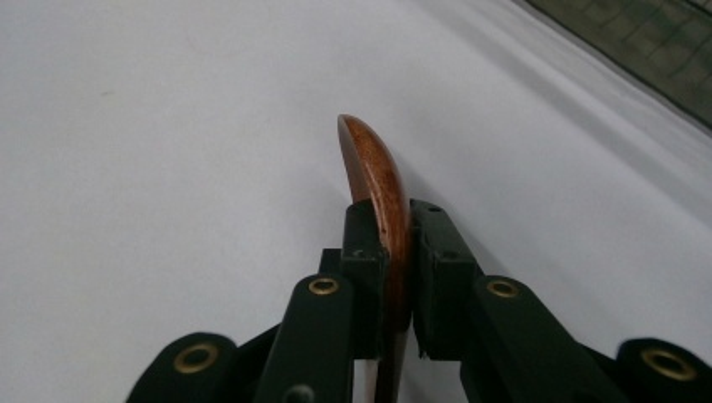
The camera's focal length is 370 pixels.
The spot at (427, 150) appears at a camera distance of 135mm.
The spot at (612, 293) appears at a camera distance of 113mm.
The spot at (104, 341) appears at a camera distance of 119mm.
